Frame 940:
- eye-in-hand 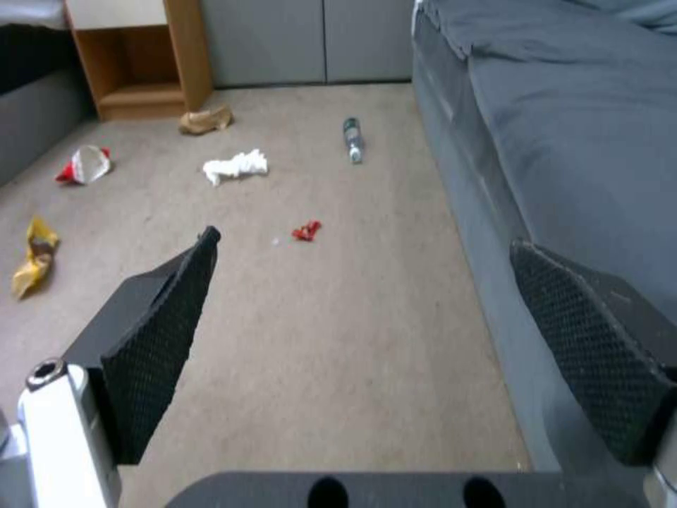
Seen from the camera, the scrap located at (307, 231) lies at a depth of 836 mm.
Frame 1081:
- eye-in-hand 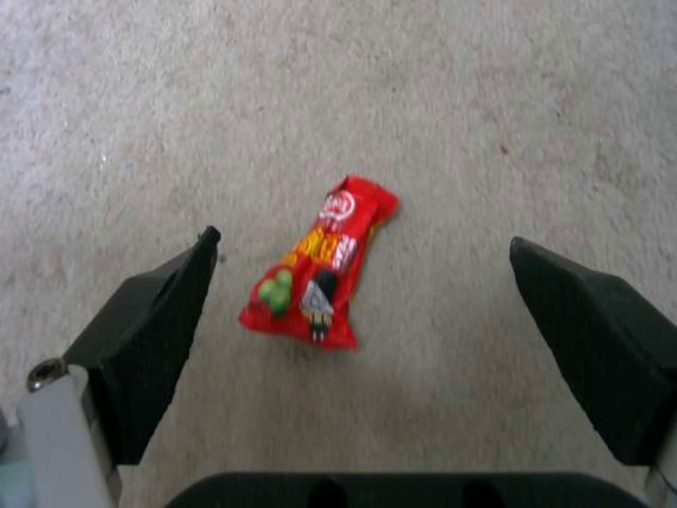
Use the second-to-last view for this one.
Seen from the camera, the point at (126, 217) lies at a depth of 921 mm.
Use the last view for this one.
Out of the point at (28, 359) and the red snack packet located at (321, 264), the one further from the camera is the point at (28, 359).
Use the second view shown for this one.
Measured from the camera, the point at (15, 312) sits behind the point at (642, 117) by 28 mm.
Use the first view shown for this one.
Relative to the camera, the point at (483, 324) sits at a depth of 621 mm.
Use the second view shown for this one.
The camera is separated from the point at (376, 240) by 166 mm.
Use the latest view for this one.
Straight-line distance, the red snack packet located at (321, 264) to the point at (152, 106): 140 mm.
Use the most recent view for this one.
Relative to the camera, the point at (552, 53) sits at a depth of 175 mm.
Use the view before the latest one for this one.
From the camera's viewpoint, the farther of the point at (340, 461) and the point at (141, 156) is the point at (141, 156).
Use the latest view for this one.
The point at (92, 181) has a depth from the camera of 202 mm.
